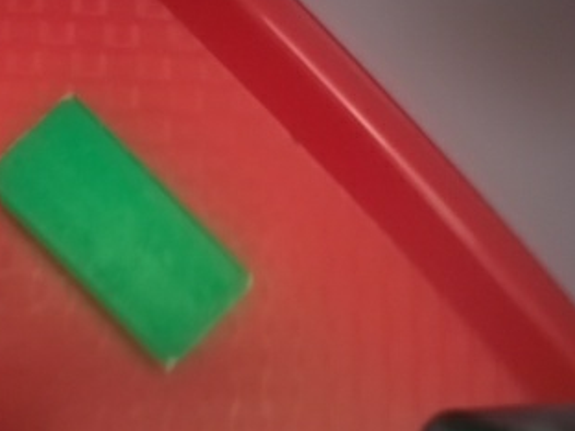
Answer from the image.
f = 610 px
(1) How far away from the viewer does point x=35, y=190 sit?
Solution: 5.1 in
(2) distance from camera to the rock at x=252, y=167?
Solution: rock not visible
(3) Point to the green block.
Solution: x=117, y=229
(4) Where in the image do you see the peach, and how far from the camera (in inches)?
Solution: no peach in this image
